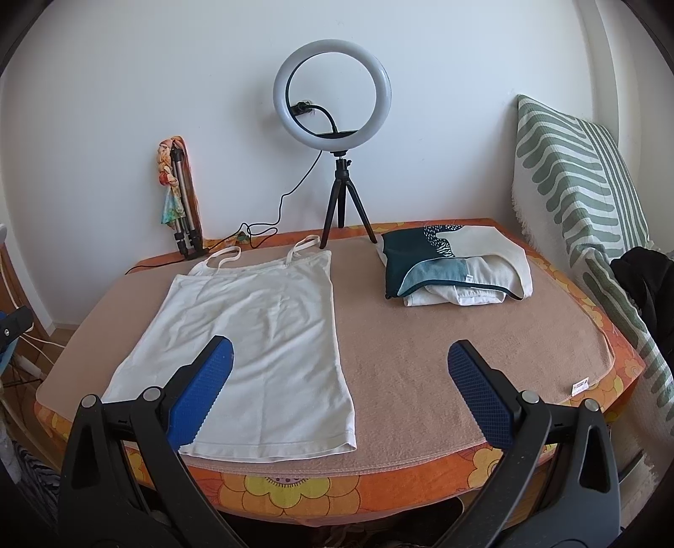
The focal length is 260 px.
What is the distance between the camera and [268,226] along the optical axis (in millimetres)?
713

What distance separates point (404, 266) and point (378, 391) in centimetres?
19.9

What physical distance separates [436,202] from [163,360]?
758mm

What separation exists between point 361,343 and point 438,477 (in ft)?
0.683

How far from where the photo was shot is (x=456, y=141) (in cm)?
61.6

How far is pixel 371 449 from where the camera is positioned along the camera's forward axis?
0.213 meters

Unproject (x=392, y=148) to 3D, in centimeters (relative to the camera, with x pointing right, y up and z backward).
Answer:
(14.2, 30.8, -62.7)

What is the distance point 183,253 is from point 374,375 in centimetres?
63.5

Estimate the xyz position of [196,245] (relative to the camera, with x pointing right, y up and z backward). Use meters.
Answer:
(-0.399, 0.056, -0.650)

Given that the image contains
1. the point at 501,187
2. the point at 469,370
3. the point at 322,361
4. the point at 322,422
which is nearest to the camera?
the point at 469,370

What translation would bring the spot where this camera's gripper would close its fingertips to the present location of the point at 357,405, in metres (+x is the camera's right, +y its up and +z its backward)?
(0.021, -0.122, -0.133)

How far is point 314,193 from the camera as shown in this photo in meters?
0.677

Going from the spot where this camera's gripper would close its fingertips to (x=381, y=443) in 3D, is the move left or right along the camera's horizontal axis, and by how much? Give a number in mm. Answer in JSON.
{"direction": "right", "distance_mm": 43}

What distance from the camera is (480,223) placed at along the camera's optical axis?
69.8 centimetres

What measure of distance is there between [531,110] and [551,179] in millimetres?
222

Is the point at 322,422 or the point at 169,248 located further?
the point at 169,248

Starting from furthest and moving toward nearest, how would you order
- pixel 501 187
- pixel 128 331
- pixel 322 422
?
pixel 501 187 → pixel 128 331 → pixel 322 422

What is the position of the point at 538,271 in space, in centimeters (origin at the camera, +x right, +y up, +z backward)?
(44.2, -1.4, -44.9)

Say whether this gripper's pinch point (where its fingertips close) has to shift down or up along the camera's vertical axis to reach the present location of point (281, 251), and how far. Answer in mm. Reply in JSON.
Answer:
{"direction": "up", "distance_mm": 72}

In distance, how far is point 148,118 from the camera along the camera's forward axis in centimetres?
50.2

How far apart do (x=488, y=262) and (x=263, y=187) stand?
0.567 metres

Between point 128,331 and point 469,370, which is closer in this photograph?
point 469,370

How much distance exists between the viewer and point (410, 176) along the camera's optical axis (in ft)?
2.185

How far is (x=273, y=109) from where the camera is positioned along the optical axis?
1.814 feet

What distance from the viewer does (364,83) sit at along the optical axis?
0.529m

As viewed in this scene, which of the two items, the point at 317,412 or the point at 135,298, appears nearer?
the point at 317,412

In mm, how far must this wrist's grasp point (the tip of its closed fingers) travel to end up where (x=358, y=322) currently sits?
262
